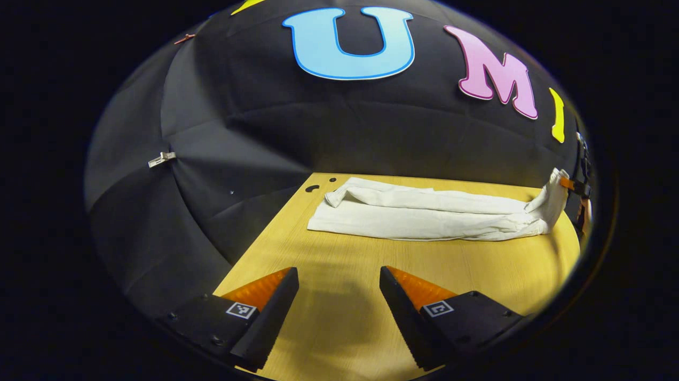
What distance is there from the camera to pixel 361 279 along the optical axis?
0.273m

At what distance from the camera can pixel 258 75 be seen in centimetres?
33.5

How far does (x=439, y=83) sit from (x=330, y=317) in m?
0.603

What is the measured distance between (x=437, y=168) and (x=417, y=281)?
1.613 feet

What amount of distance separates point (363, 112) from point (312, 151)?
0.222m

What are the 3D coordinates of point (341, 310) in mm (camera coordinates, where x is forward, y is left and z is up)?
(218, -5, -227)

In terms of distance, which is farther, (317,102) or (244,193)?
(244,193)

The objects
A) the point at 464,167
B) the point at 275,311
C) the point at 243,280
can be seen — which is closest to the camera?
the point at 275,311

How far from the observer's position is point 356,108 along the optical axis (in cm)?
39.3

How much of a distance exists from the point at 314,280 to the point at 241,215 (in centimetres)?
50.5

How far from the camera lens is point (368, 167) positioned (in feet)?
1.818

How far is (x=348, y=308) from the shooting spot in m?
0.221

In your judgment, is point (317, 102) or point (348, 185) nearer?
point (317, 102)

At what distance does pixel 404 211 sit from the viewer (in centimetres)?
40.0

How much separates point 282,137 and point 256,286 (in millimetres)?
497

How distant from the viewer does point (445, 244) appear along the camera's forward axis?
1.043 ft

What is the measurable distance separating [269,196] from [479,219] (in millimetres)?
738

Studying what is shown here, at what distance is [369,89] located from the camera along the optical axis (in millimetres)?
344

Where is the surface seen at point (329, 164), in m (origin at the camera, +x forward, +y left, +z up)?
(0.569, 0.033, 0.100)

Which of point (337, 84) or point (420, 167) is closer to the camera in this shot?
point (337, 84)

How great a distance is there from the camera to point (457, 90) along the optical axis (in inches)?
11.14

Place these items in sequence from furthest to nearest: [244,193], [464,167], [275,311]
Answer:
[244,193]
[464,167]
[275,311]

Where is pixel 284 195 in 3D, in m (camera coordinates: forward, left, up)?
(0.665, 0.223, -0.022)
